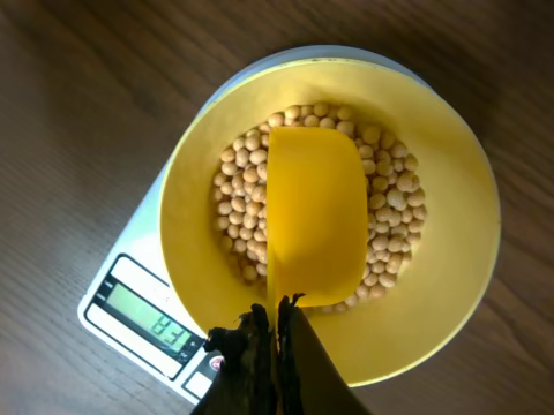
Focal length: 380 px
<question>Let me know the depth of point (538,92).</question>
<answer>7.8 inches.</answer>
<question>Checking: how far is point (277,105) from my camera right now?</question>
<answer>5.9 inches.</answer>
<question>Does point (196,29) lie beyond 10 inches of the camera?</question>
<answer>No.</answer>
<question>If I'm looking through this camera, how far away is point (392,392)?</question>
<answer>9.2 inches.</answer>
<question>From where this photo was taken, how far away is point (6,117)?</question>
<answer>8.5 inches.</answer>
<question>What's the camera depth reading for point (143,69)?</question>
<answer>8.1 inches.</answer>
